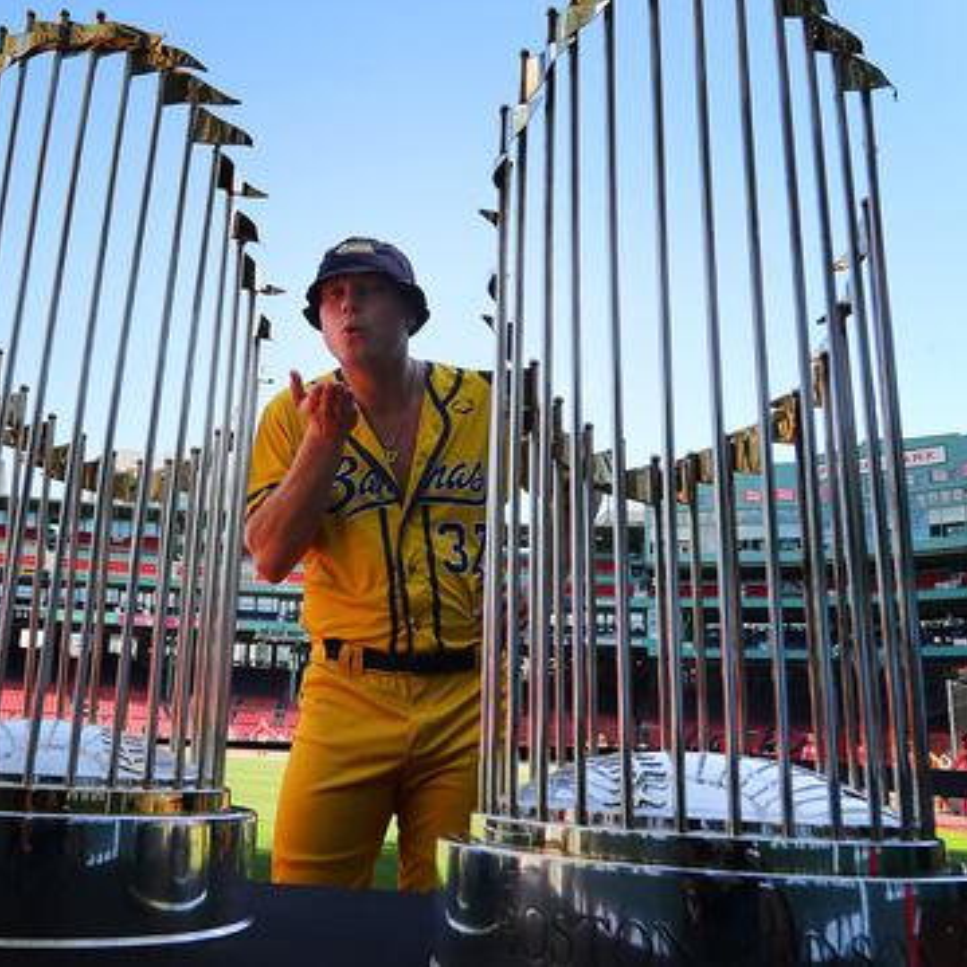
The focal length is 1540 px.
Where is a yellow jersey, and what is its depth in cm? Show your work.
Location: (393, 527)
Endpoints: (388, 651), (425, 363)
Span in the image = sqrt((425 - 388)^2 + (651 - 363)^2) = 290 px
Real span: about 55.4 cm
Depth = focal length * real span / span in the image = 1540 * 55.4 / 290 = 294.2 cm
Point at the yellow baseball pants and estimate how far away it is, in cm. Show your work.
Location: (374, 772)
Endpoints: (312, 882), (433, 675)
Span in the image = sqrt((433 - 312)^2 + (882 - 675)^2) = 240 px
Real span: about 44.6 cm
Depth = focal length * real span / span in the image = 1540 * 44.6 / 240 = 286.2 cm
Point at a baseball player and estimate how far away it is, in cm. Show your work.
Location: (377, 576)
Endpoints: (366, 237), (372, 877)
Span in the image = sqrt((372 - 366)^2 + (877 - 237)^2) = 640 px
Real span: about 120.1 cm
Depth = focal length * real span / span in the image = 1540 * 120.1 / 640 = 289.0 cm
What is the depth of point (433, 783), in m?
2.85
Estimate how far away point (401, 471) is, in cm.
298.4
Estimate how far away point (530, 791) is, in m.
1.85
